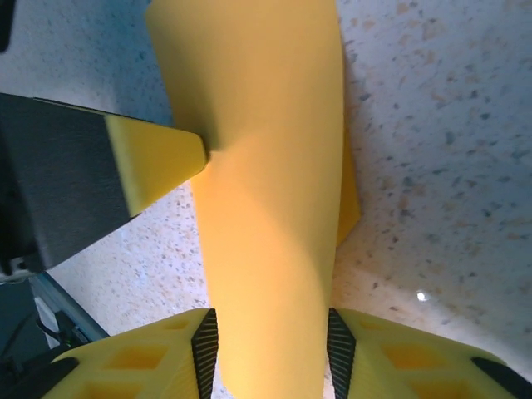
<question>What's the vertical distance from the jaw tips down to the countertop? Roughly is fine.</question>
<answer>Around 4 cm.</answer>
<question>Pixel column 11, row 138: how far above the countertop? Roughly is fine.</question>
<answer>Around 7 cm.</answer>
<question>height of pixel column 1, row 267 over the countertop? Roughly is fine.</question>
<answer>Around 8 cm.</answer>
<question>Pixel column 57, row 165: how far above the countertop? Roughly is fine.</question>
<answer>Around 6 cm.</answer>
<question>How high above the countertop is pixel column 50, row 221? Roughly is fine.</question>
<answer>Around 7 cm.</answer>
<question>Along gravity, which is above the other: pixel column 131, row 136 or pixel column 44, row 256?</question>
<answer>Pixel column 44, row 256.</answer>
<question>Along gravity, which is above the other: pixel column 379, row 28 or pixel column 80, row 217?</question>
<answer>Pixel column 80, row 217.</answer>
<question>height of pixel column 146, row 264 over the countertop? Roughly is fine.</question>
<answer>Around 0 cm.</answer>
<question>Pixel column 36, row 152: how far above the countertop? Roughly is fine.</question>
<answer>Around 7 cm.</answer>
